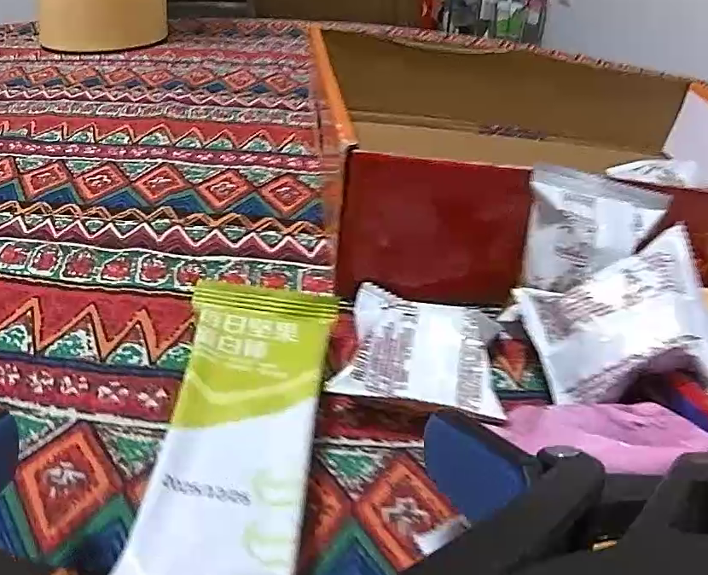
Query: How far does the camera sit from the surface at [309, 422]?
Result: Looks like 19.0 centimeters.
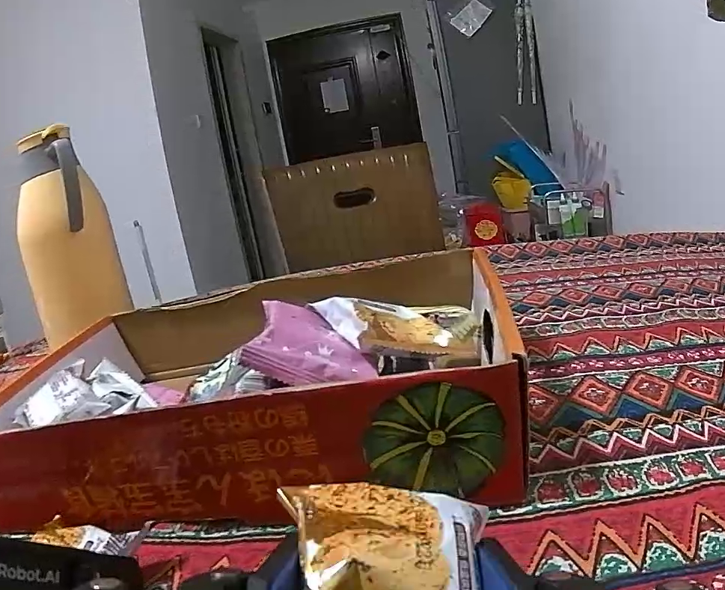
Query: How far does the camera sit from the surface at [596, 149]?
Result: Looks like 204.5 centimeters.
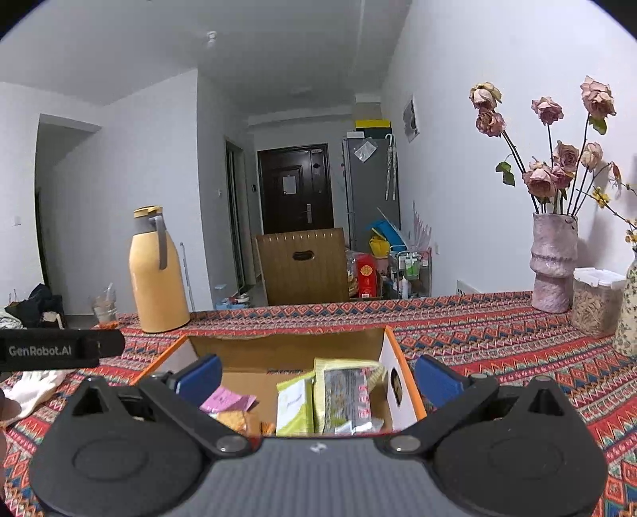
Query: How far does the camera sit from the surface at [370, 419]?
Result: Looks like 27.2 centimeters.
